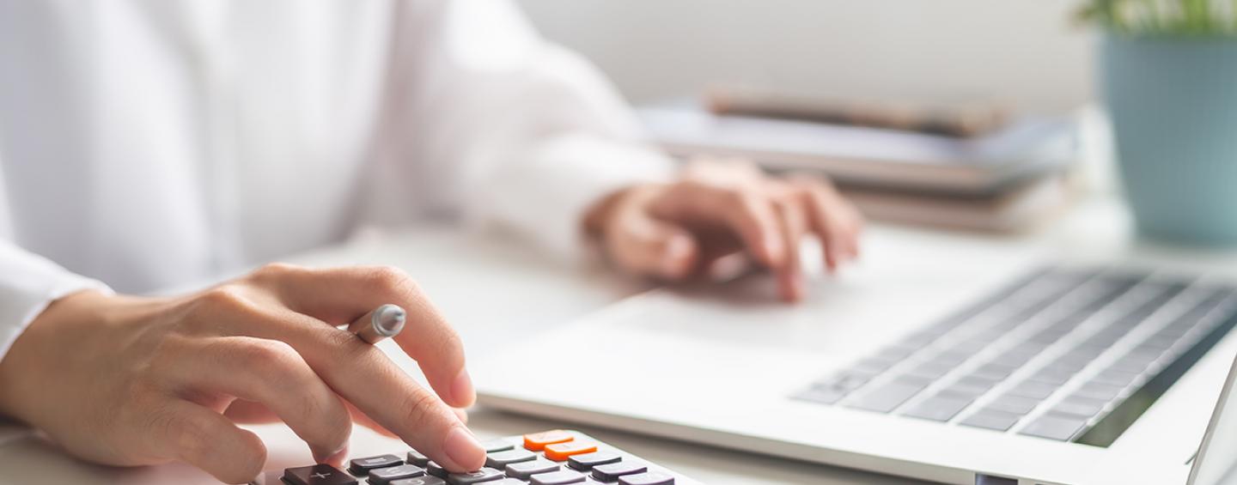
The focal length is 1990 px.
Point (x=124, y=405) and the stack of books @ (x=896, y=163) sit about 58.1cm from each other.
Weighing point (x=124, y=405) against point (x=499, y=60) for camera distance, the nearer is point (x=124, y=405).
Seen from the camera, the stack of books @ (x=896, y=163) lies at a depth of 118.6cm.
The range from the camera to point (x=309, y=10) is 114.0cm.
